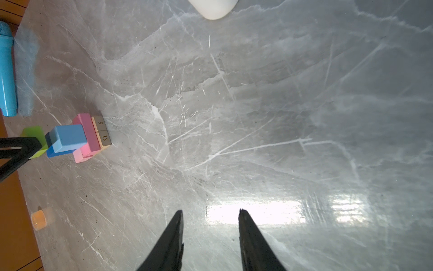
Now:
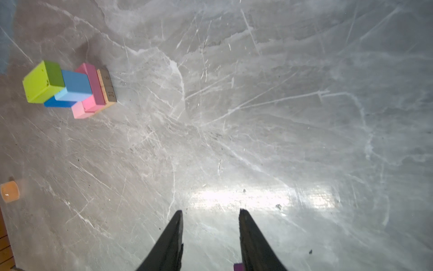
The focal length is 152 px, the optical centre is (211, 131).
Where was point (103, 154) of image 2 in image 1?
[105, 192]
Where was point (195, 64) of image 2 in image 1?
[174, 109]
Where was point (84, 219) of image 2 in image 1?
[95, 251]
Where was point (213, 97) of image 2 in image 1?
[193, 142]
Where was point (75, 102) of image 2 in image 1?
[74, 149]
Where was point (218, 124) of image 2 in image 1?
[201, 170]
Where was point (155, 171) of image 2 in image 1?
[149, 211]
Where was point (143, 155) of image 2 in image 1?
[138, 195]
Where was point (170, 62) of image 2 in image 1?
[152, 108]
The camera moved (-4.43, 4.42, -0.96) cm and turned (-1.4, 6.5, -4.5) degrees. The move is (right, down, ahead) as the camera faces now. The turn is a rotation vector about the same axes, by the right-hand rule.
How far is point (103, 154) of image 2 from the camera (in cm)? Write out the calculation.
Same point in image 1: (105, 192)
Lens distortion: small
Corrected for the turn = (105, 192) rotated by (1.4, -6.5, 4.5) degrees = (73, 183)
Shift in x = 73 − 103 = -30 px
Pixels from centre = 73 − 211 = -138 px
Depth = (focal length × move right − pixels from centre × move ahead) ÷ shift = (152 × (-4.43) − (-138) × (-0.96)) ÷ (-30) = (-673.36 − 132.48) ÷ (-30) = -805.84 ÷ (-30) = 26.9 cm
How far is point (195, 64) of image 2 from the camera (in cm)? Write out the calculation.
Same point in image 1: (174, 109)
Lens distortion: small, but non-square pixels can throw off triangulation
Depth ≈ 19.0 cm
